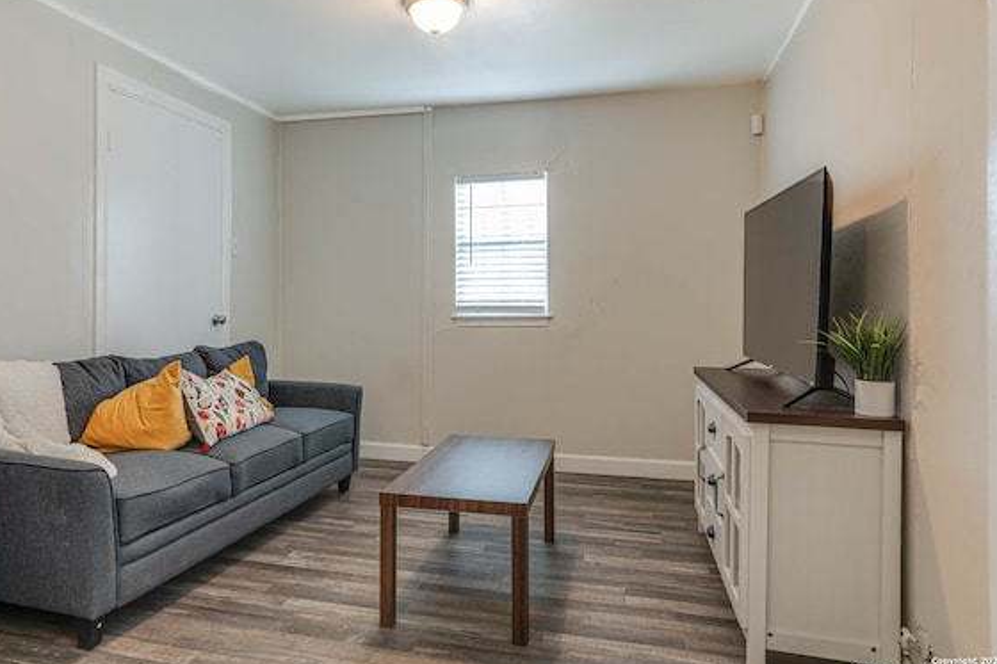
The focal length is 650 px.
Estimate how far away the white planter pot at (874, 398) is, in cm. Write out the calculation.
Opposite edges: (854, 398), (895, 398)
Real size ≈ 12.4 cm
Apparent size = 895 − 854 = 41 px
Distance from the camera = focal length × real size ÷ apparent size = 650 × 12.4 ÷ 41 = 196.6 cm
